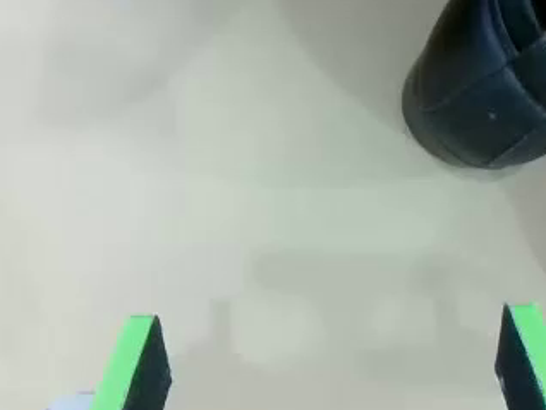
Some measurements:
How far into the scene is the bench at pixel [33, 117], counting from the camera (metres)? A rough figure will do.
0.26 metres
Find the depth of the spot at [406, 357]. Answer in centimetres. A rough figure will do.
26 centimetres
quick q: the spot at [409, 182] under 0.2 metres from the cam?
no
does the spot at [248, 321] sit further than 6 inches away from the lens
yes
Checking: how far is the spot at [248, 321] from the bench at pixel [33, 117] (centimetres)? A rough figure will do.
13 centimetres
